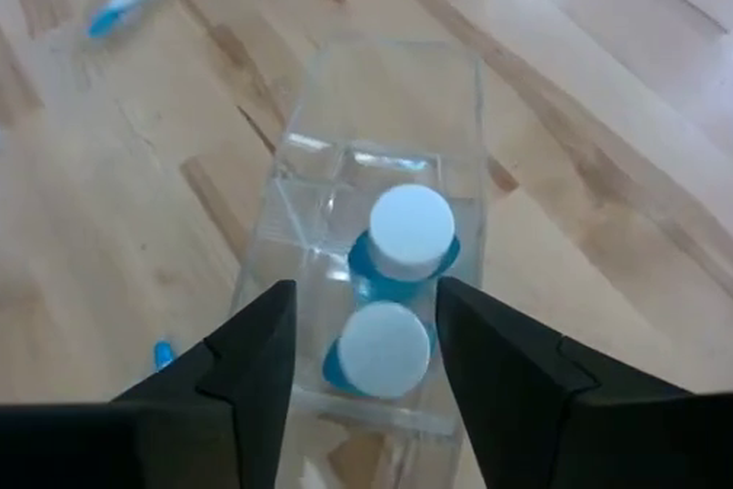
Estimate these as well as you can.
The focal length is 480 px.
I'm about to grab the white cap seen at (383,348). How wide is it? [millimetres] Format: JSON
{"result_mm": 22}
